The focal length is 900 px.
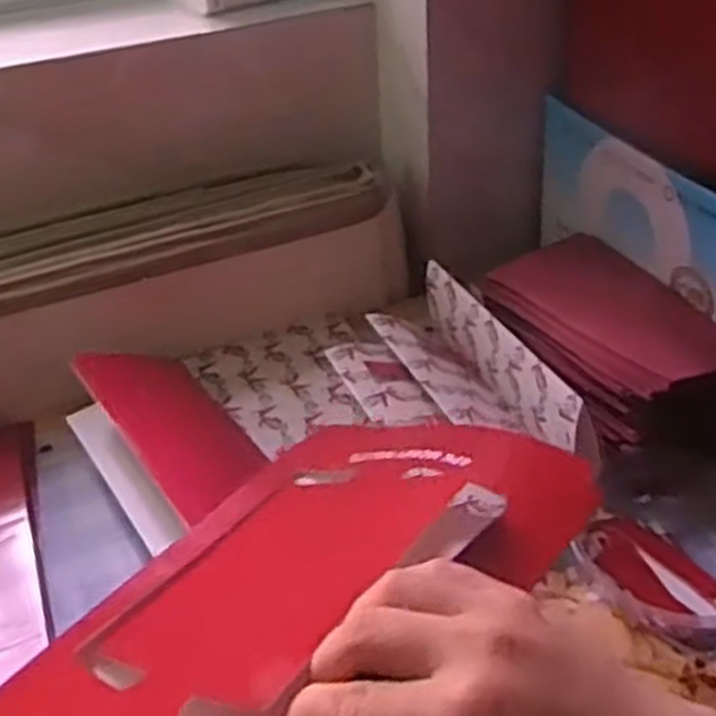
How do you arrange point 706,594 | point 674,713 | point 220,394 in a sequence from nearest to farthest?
point 674,713 < point 706,594 < point 220,394

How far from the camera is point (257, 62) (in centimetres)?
97.5

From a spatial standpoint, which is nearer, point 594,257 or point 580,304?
point 580,304

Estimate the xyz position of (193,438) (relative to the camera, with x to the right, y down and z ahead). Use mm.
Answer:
(-102, 46, 588)

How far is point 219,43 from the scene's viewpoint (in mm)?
967

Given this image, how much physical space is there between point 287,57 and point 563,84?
0.388 meters

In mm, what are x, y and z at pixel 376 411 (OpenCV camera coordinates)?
(13, 31, 604)

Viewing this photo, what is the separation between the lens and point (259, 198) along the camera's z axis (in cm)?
70.0

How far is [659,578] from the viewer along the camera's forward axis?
528mm

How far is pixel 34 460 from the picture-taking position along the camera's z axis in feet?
2.100

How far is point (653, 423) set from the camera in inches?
23.55

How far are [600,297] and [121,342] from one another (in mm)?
348

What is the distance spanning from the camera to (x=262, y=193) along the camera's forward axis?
702mm

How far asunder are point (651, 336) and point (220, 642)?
1.072 ft

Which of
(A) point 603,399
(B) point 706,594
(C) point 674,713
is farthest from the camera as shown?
(A) point 603,399

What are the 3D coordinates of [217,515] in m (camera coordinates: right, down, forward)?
(-0.074, 0.079, 0.503)

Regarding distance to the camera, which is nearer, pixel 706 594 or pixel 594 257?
pixel 706 594

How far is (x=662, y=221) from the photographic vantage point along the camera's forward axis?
611mm

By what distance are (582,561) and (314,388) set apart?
0.739ft

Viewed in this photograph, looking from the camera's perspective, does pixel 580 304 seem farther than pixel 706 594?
Yes

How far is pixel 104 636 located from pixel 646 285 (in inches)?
16.40

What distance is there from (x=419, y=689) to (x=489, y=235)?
51.0 cm

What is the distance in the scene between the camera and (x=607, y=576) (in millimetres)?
531
